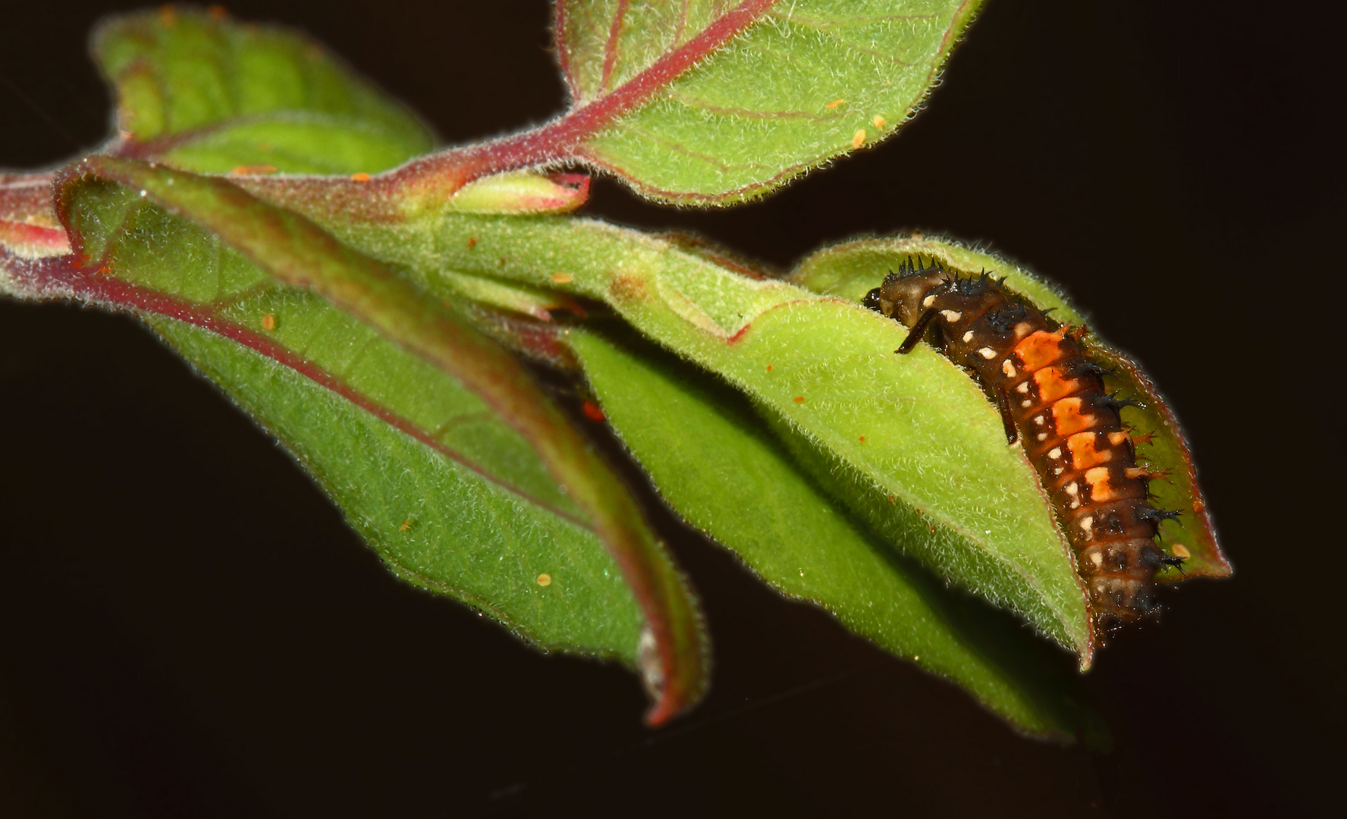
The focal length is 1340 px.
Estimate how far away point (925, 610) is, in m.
0.037
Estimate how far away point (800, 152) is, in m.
0.033
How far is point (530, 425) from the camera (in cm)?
2.6
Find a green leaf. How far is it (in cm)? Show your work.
Pixel: (803, 388)
Edge pixels: (334, 221), (1083, 593)
Size in the image = sqrt((1083 - 334)^2 + (593 - 221)^2) = 836 px
Physical size ≈ 2.0 cm
Distance from the camera = focal length * physical size / size in the image = 1340 * 2.0 / 836 = 3.2 cm
